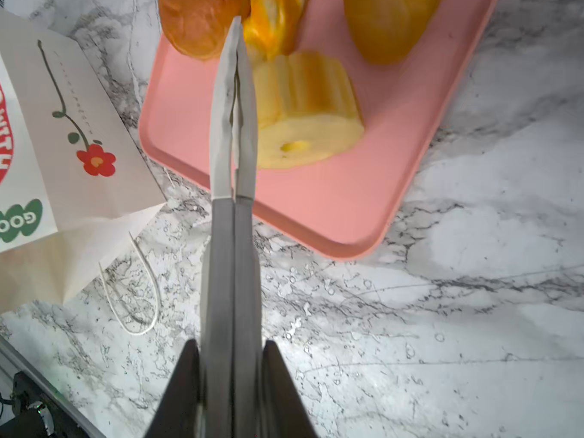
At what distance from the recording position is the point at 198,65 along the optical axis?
27.2cm

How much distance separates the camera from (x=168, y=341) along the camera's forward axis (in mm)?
315

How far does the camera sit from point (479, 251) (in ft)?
0.719

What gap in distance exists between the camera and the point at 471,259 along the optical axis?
221 millimetres

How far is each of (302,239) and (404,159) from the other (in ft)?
0.305

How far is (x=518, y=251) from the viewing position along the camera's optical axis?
8.38 inches

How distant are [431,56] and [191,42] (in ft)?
0.622

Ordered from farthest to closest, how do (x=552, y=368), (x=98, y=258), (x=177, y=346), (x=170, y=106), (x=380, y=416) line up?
(x=98, y=258)
(x=177, y=346)
(x=170, y=106)
(x=380, y=416)
(x=552, y=368)

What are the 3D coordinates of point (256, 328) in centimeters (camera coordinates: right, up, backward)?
(-1.1, -2.8, -8.3)

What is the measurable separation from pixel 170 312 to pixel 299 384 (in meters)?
0.152

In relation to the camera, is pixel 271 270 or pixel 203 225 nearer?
pixel 271 270

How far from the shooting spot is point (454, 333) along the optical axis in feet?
0.747

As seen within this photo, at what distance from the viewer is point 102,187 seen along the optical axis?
25.2 centimetres

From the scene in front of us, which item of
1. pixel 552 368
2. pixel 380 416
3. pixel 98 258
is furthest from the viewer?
pixel 98 258

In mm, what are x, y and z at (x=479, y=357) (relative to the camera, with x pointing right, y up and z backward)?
(118, -83, -225)

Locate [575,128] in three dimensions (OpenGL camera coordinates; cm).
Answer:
(15.9, 5.1, -19.9)

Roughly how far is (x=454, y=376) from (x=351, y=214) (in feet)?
0.394

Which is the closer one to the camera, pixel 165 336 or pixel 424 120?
pixel 424 120

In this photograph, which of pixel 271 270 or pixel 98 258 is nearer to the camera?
pixel 271 270

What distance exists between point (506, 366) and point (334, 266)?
0.115 metres

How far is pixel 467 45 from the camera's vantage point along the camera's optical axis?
0.676 feet

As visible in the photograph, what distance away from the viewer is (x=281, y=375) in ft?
0.262

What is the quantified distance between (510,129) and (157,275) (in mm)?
328
